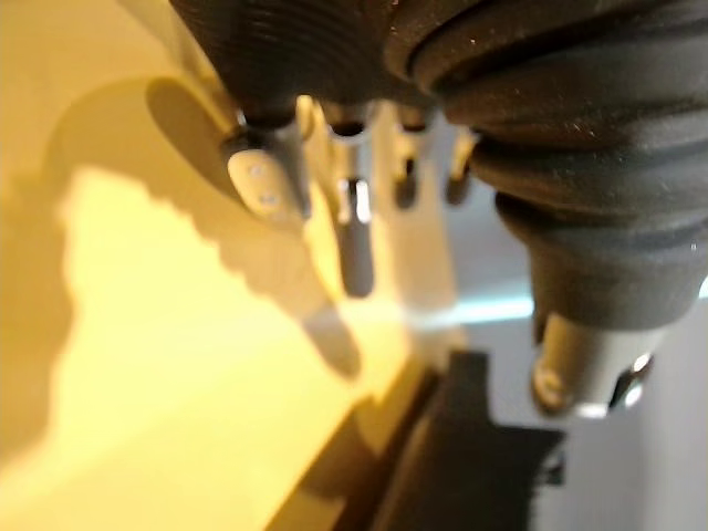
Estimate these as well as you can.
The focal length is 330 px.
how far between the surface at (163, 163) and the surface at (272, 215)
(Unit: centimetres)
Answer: approximately 4.4 cm
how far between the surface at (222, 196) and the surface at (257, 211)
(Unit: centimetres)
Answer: approximately 2.2 cm
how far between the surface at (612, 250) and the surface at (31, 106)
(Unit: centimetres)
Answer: approximately 9.5 cm
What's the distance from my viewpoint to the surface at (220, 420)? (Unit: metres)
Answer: approximately 0.080 m
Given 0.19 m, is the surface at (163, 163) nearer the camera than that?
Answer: yep
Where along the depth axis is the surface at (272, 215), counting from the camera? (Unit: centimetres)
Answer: approximately 12.0 cm
